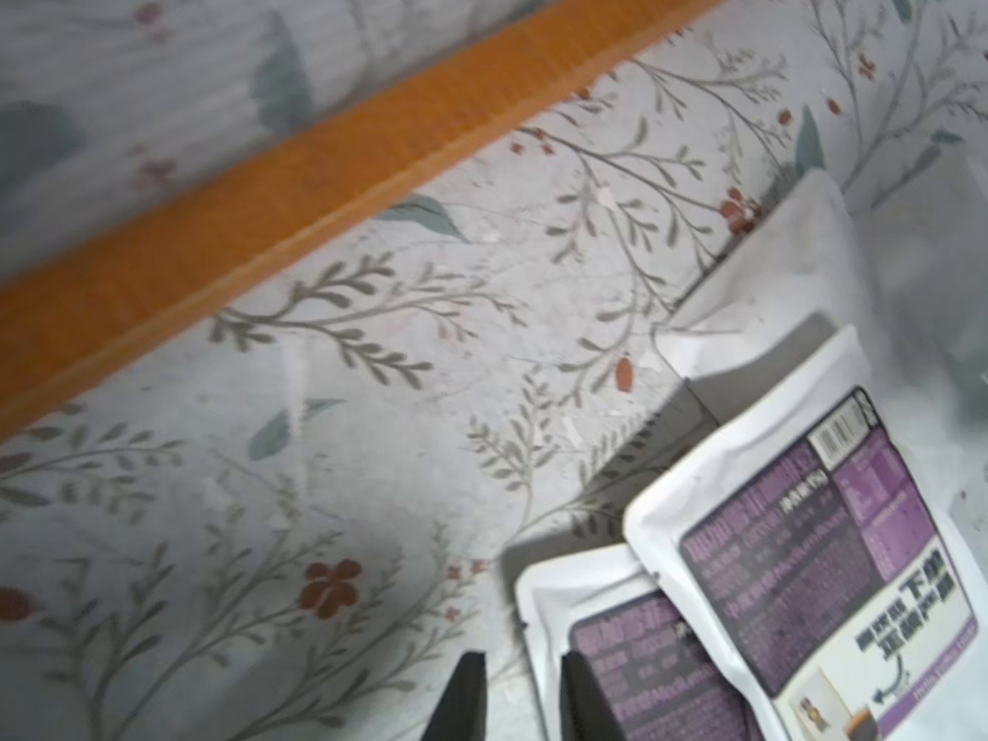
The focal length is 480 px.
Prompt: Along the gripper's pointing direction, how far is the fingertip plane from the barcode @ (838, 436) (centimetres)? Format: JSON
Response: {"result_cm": 6.8}

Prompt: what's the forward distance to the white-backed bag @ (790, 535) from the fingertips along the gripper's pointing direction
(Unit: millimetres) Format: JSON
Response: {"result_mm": 49}

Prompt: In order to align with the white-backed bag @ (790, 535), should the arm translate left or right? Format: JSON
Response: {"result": "right"}

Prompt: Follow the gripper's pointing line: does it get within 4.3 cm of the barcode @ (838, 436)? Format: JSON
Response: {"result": false}

